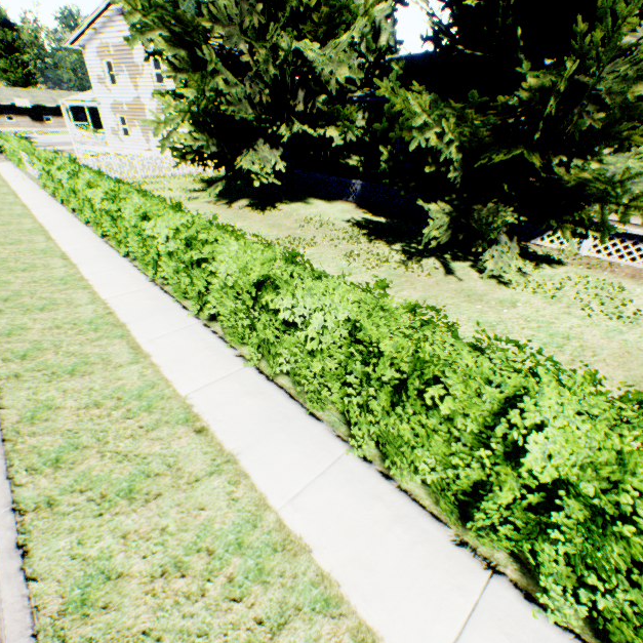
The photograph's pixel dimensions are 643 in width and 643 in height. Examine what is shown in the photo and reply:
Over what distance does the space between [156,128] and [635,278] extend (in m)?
16.7

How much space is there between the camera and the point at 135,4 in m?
10.8

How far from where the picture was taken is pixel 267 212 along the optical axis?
1468 centimetres

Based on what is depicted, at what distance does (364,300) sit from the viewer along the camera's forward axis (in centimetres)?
378

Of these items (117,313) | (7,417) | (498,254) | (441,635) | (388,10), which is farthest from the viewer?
(388,10)

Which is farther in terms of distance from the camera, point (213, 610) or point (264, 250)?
point (264, 250)

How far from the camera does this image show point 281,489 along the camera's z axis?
359 centimetres

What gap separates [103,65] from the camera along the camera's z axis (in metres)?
25.2

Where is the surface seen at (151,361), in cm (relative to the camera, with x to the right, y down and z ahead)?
(-280, 66, 541)

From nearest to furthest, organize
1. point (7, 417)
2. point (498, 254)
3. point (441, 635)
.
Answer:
point (441, 635) < point (7, 417) < point (498, 254)

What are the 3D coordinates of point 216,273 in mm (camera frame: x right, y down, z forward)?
(-1735, -796, 5456)

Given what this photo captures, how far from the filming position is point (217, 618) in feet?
8.64

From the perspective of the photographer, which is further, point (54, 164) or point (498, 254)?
point (54, 164)

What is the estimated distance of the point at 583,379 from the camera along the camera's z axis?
290 centimetres

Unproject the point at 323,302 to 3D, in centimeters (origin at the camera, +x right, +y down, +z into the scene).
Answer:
(2, -22, 379)

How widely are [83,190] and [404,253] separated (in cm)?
1048

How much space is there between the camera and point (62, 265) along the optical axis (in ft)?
28.7

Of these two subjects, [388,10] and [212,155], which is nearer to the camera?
[388,10]

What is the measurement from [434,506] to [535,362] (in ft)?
5.97

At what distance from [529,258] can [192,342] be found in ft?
34.1

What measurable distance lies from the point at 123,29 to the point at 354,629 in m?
33.7

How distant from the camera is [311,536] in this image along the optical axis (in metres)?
3.19

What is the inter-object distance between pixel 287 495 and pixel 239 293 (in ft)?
10.6
